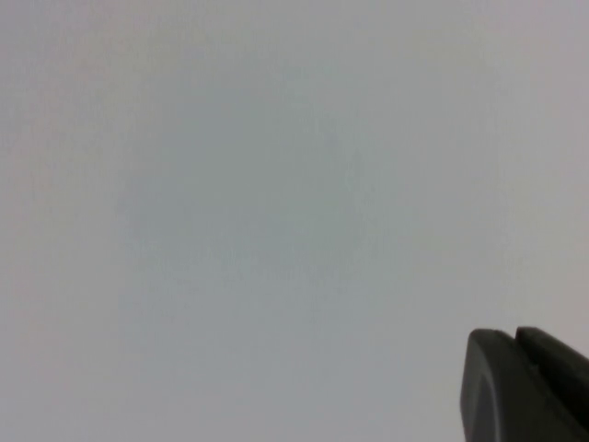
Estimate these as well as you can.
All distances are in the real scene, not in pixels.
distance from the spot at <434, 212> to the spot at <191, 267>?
Approximately 21.3 cm.
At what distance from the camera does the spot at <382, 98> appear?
Somewhere near 46.1 cm.
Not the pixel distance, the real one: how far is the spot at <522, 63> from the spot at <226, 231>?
That's roughly 28.1 cm.
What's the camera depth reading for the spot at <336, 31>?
Estimated at 45.4 cm.
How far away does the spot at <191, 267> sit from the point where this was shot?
The spot at <191, 267> sits about 47.6 cm away.
